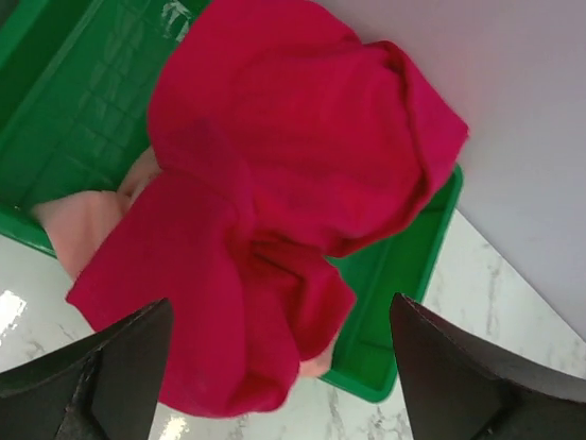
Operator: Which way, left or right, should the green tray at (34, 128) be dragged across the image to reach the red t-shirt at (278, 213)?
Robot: right
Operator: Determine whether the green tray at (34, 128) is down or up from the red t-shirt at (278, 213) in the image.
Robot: up
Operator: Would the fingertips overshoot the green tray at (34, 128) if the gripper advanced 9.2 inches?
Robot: Yes.
